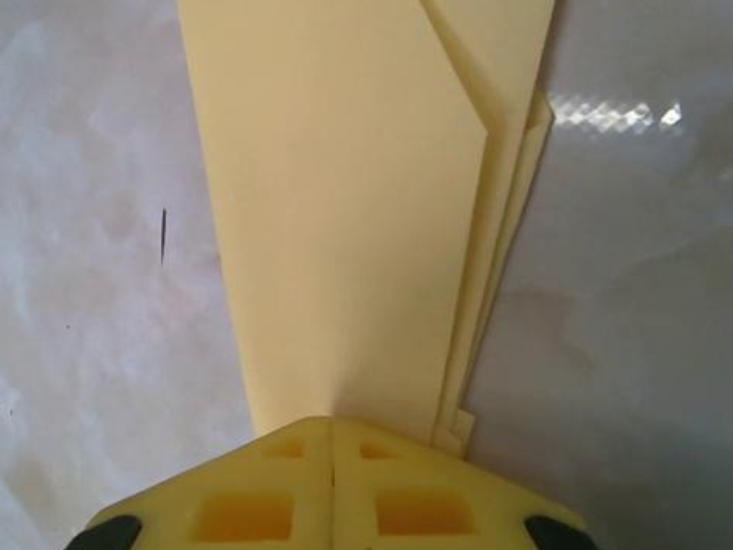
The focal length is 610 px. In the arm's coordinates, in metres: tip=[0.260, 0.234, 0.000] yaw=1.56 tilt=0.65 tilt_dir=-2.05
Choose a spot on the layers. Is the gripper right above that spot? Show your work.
Layers: pixel (335, 152)
Where the gripper would land: (344, 445)
Offset right in the picture ≈ 0.001 m
Offset up in the picture ≈ 0.046 m
Picture right, in the arm's axes = (cos(yaw), sin(yaw)) = (cos(1.56), sin(1.56)) = (0.011, 1.000)
Picture up, in the arm's axes = (-sin(yaw), cos(yaw)) = (-1.000, 0.011)
Move = offset right · picture right + offset up · picture up = 0.001 · (0.011, 1.000) + 0.046 · (-1.000, 0.011) = (-0.046, 0.002) m
New position = tip + move = (0.260, 0.234) + (-0.046, 0.002) = (0.214, 0.236) m
Distance to move = √((-0.046)² + 0.002²) = 0.046 m
Lined up (within 0.02 m)? 0.046 ≥ 0.02, so no
